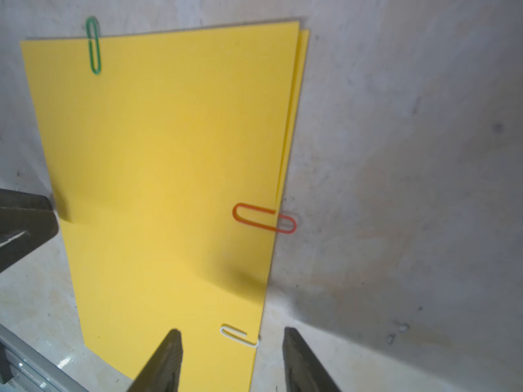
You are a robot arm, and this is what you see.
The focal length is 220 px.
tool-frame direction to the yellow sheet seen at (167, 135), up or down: Up.
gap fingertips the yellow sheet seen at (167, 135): 8.7 cm.
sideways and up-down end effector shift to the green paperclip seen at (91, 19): Left 6.5 cm, then up 11.4 cm.
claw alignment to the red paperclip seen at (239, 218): Right 0.1 cm, then up 4.0 cm.
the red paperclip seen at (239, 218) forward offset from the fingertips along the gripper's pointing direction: 2.4 cm.
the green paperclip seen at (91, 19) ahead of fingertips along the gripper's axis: 6.0 cm.
